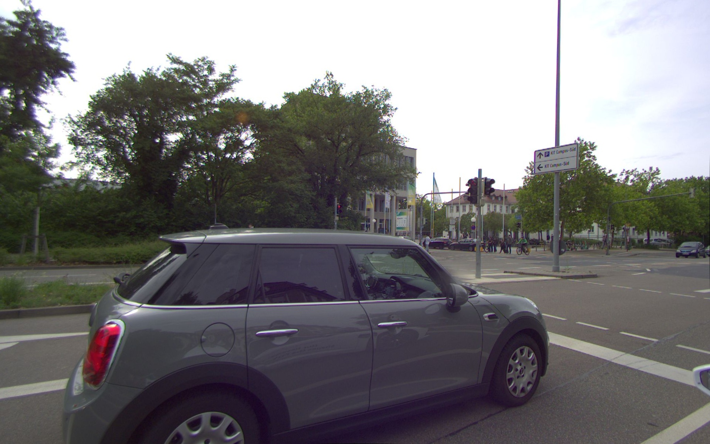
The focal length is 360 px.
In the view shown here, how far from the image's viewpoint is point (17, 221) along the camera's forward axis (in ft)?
63.5

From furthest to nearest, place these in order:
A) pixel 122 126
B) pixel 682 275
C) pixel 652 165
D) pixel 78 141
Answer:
pixel 652 165 > pixel 122 126 > pixel 78 141 > pixel 682 275

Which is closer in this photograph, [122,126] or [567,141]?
[567,141]

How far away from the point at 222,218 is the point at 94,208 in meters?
6.99

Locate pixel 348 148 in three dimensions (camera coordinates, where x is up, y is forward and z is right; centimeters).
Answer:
(757, 3747, -96)

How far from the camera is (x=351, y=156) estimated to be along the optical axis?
3611 centimetres

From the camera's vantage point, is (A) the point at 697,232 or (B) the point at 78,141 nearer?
(B) the point at 78,141

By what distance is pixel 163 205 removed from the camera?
24.8 m

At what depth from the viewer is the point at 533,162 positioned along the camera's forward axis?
14.9 meters

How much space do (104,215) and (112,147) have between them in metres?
3.78

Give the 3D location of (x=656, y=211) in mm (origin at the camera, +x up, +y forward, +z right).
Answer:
(1978, 57045, 46782)

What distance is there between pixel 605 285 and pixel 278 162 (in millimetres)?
20544

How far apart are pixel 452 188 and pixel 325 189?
11943mm

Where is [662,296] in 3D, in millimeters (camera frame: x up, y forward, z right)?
(-1627, 8585, 7191)

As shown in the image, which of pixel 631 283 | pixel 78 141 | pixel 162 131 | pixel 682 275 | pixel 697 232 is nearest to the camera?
pixel 631 283

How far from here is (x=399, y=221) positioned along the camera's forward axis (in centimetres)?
5870

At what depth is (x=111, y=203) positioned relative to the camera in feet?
68.1

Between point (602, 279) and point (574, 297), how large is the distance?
4456mm

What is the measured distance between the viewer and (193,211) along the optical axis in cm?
2395

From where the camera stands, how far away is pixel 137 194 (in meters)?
22.1

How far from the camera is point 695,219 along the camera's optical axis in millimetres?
55823

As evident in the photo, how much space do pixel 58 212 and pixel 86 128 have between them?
191 inches

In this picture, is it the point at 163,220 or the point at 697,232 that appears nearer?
the point at 163,220
